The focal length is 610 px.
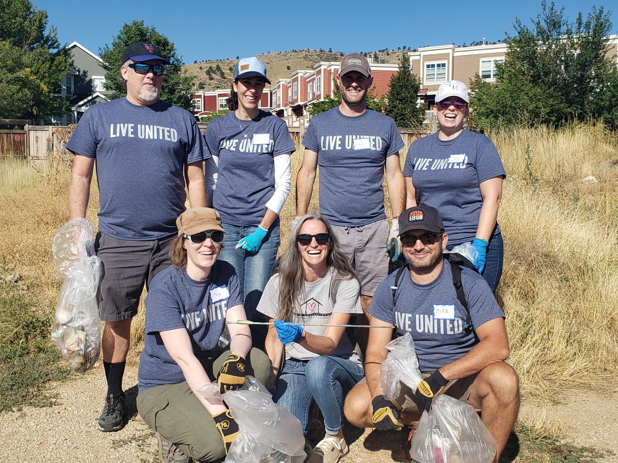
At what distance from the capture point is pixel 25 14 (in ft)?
139

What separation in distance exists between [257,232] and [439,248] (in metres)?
1.11

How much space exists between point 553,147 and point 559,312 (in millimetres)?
6219

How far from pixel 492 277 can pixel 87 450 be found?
2.36 m

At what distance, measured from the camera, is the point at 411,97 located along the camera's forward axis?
1051 inches

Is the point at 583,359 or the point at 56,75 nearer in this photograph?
the point at 583,359

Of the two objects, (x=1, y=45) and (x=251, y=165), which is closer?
(x=251, y=165)

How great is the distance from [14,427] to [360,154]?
2454mm

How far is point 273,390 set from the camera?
3123 mm

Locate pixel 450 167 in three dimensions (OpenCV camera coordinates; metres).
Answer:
(0.80, -0.36, 3.45)

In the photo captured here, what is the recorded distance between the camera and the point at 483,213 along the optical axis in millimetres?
3381

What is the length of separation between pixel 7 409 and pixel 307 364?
1812 millimetres

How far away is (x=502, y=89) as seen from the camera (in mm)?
15497

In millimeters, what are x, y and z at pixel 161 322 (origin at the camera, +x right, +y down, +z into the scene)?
(-683, 424, 2843)

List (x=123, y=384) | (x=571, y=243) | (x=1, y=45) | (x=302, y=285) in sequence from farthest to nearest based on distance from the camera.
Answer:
(x=1, y=45)
(x=571, y=243)
(x=123, y=384)
(x=302, y=285)

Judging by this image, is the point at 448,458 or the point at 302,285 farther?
the point at 302,285

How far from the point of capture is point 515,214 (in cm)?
681

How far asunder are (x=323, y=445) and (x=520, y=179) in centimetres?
670

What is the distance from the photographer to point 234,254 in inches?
143

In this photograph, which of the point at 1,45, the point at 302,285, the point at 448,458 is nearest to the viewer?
the point at 448,458

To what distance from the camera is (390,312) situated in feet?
9.86

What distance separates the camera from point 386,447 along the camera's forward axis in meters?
3.22

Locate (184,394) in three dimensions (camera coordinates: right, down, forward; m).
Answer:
(-0.59, 0.77, 2.90)
